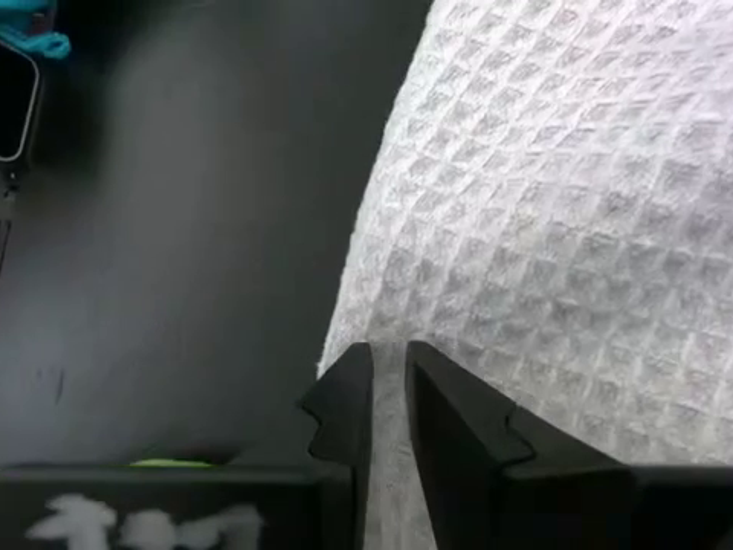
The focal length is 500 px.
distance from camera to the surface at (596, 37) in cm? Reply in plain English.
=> The surface at (596, 37) lies at roughly 11.0 cm from the camera.
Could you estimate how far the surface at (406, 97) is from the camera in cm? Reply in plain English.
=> The photo places the surface at (406, 97) at a depth of 12.1 cm.
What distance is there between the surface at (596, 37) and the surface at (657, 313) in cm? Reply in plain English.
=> The segment joining the surface at (596, 37) and the surface at (657, 313) has a length of 6.1 cm.
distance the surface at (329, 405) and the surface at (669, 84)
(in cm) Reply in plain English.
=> As the crow flies, the surface at (329, 405) to the surface at (669, 84) is 9.1 cm.
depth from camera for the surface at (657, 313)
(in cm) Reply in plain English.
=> The photo places the surface at (657, 313) at a depth of 9.5 cm.
